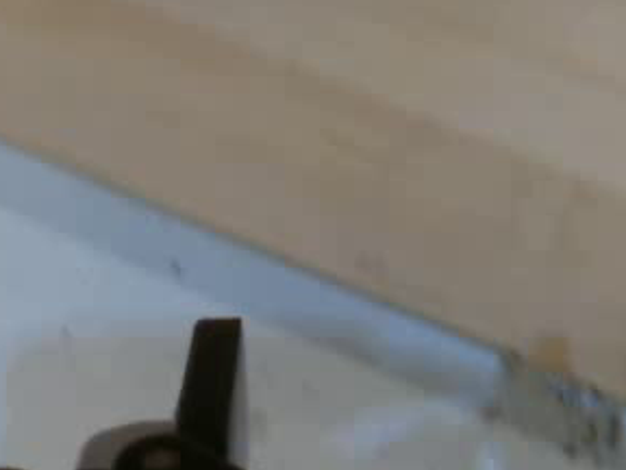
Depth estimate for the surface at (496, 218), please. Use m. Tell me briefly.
Close to 0.317 meters.
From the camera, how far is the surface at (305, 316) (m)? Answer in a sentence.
Its depth is about 0.319 meters.
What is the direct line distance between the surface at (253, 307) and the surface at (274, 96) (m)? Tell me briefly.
~0.052 meters
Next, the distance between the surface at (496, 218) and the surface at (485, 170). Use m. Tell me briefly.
Somewhere around 0.012 meters.
